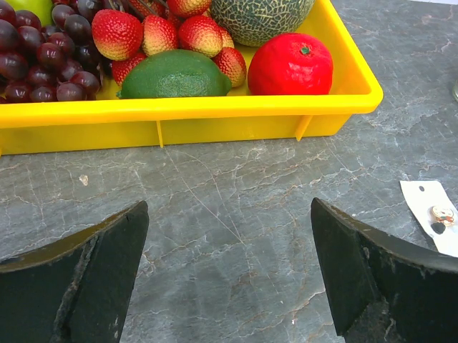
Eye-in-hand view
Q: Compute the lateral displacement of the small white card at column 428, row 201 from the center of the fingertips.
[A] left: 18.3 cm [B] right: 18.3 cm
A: B
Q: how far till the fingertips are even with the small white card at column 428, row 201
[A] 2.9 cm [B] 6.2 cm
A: B
